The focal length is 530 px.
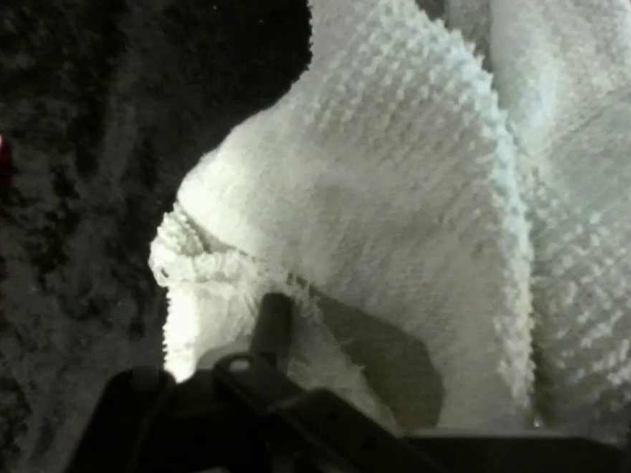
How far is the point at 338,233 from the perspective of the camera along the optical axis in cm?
13.1

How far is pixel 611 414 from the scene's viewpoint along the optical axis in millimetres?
107

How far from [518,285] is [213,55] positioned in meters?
0.129

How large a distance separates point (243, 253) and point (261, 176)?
23mm

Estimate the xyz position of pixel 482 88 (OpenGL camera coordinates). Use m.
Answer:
(0.036, 0.032, -0.112)

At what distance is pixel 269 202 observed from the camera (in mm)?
137

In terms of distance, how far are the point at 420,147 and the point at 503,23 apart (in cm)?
3.7

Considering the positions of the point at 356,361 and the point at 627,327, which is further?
the point at 356,361

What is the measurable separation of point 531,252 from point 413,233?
0.084ft

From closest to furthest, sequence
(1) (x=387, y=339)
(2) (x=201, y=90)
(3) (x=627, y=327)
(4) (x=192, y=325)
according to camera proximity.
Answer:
(3) (x=627, y=327)
(1) (x=387, y=339)
(4) (x=192, y=325)
(2) (x=201, y=90)

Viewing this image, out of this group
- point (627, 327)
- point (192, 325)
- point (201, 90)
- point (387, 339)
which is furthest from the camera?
point (201, 90)

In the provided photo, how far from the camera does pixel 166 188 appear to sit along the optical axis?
0.621 ft

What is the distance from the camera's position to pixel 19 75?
185mm

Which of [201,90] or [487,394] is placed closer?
[487,394]

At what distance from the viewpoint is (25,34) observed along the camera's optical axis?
7.21 inches

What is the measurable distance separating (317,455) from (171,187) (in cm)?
12.9

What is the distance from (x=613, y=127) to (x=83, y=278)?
0.573 feet

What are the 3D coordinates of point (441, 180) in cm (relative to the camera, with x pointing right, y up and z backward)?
(2.7, 1.2, -11.4)

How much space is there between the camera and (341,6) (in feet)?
0.399

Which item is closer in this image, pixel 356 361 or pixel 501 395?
pixel 501 395

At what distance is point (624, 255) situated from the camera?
0.103 metres

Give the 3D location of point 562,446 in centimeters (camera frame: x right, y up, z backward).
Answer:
(4.3, -3.7, -9.1)

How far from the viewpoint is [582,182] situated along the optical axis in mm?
110
